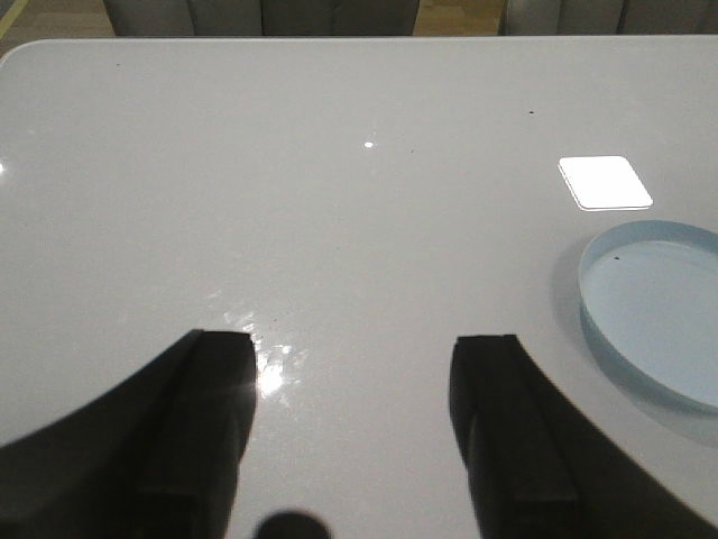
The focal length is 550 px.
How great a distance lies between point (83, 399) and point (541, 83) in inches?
24.14

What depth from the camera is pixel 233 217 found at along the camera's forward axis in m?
0.520

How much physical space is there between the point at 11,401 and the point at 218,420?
380 mm

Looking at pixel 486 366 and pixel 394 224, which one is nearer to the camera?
pixel 486 366

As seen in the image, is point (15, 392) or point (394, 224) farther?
point (394, 224)

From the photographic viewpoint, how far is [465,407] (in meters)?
0.099

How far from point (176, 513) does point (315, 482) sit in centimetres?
30.3

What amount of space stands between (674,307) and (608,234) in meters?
0.082

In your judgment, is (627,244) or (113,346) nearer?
(113,346)

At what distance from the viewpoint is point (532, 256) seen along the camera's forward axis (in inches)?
19.55

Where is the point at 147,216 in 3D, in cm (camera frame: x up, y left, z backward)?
(2.6, 19.9, -51.8)

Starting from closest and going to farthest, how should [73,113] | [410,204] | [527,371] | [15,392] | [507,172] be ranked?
[527,371] < [15,392] < [410,204] < [507,172] < [73,113]

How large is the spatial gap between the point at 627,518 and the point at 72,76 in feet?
2.495

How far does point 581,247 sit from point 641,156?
6.77 inches

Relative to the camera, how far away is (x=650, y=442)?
0.380 m

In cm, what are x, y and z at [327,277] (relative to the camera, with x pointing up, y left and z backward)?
(-2.9, 2.8, -47.2)

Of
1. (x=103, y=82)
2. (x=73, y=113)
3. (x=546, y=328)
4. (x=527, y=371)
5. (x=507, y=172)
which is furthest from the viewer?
(x=103, y=82)

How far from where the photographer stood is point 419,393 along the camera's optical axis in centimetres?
40.1

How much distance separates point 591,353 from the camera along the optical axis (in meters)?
0.429

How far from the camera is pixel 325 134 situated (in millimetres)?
616

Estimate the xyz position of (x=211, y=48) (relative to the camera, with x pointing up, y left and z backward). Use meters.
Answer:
(0.261, 0.198, -0.739)

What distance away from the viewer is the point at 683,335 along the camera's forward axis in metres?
0.440

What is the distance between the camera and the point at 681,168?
1.933ft
